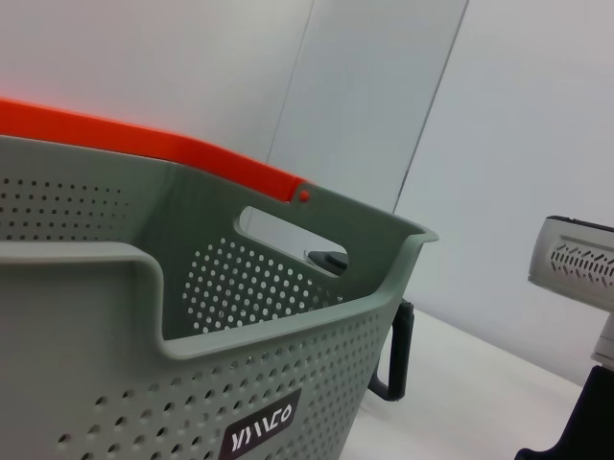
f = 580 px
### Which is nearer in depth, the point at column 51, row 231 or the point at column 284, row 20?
the point at column 51, row 231

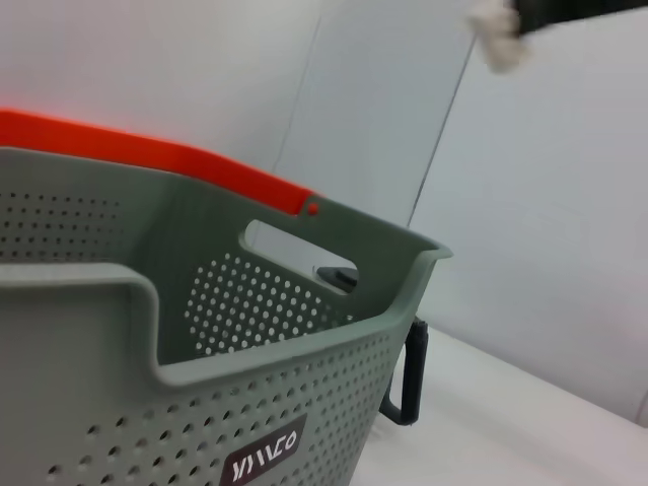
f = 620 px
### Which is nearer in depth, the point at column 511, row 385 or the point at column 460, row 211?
the point at column 511, row 385

